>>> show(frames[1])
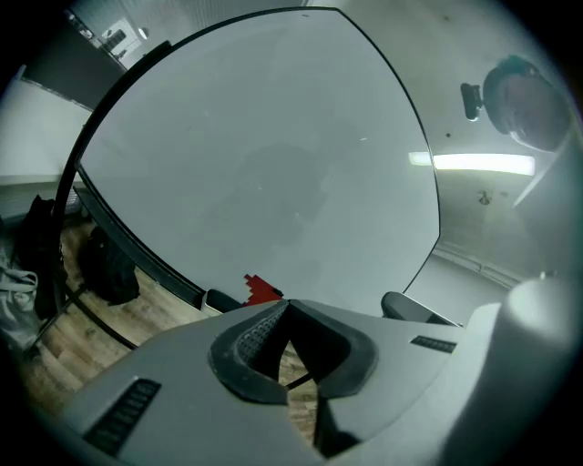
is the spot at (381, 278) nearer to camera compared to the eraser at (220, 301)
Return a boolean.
false
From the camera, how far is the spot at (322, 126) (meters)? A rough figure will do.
0.22 m
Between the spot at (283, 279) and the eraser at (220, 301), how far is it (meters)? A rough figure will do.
0.14 m
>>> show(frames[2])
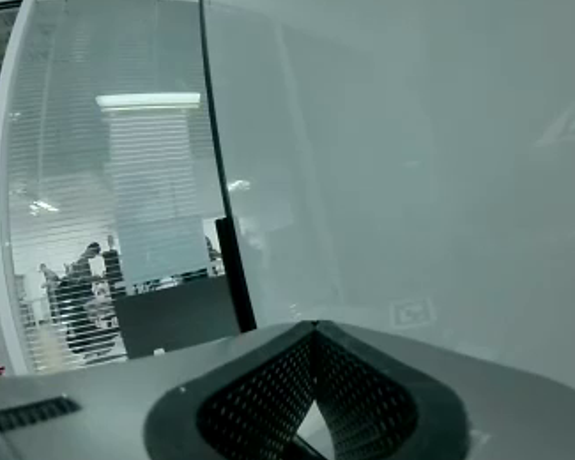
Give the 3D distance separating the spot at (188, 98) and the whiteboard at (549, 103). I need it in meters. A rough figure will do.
1.13 m
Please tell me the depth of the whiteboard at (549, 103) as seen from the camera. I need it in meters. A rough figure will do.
0.06 m
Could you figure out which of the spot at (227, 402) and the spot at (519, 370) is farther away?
the spot at (519, 370)
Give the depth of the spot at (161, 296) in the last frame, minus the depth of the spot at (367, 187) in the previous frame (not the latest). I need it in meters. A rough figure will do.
0.58 m
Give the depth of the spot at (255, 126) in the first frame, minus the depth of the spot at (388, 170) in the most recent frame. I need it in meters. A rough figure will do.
0.06 m
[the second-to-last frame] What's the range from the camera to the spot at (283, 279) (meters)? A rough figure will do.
0.29 m
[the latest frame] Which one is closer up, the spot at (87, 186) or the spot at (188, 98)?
the spot at (87, 186)
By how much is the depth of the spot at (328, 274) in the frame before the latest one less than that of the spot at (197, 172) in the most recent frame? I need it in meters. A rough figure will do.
0.65 m
